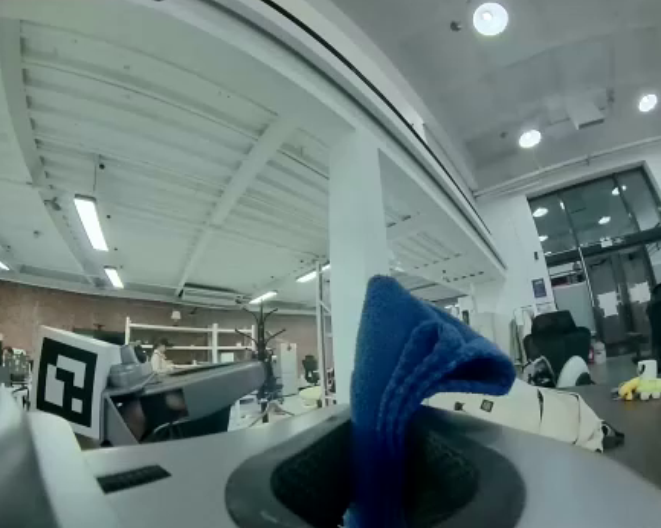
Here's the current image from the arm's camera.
Q1. What is the distance between the camera and the surface at (504, 331)? Report lengths in centimeters.
A1. ~434 centimetres

Q2. please estimate depth for the surface at (492, 113)
Report lengths in centimeters.
A2. ~401 centimetres

Q3. Which has the larger depth value, the surface at (367, 130) or the surface at (528, 247)?
A3. The surface at (528, 247)

Q4. Pick the farther one: the surface at (512, 252) or the surface at (293, 116).
A4. The surface at (512, 252)

Q5. Compute the depth of the surface at (538, 305) in camera coordinates. Report lengths in centimeters.
A5. ~387 centimetres

